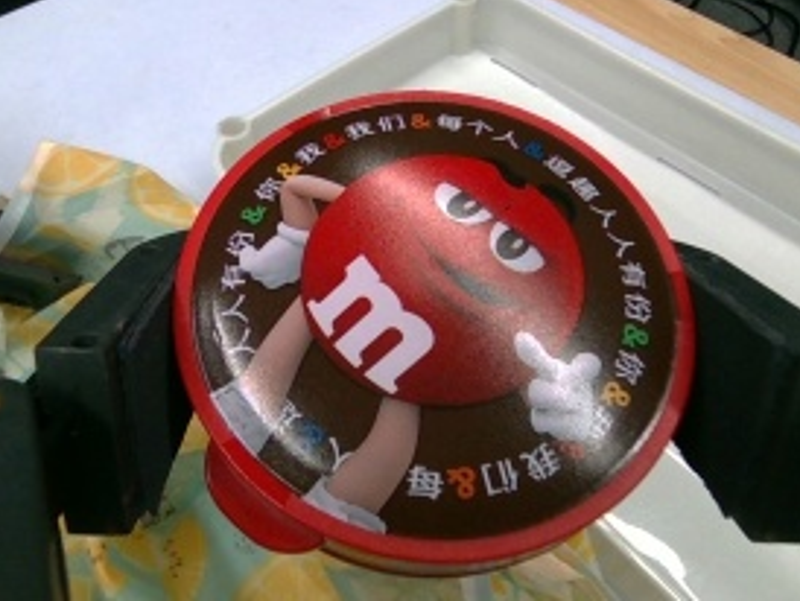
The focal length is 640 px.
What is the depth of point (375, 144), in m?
0.098
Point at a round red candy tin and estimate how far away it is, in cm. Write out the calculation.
Position in the image: (436, 316)
Edge pixels: (176, 332), (690, 332)
Apparent size = 690 - 176 = 514 px
Real size ~ 6.7 cm
Depth = focal length * real size / apparent size = 640 * 6.7 / 514 = 8.3 cm
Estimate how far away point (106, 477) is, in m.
0.072
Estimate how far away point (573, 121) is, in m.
0.350
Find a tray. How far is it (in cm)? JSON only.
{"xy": [760, 194], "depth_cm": 30.8}
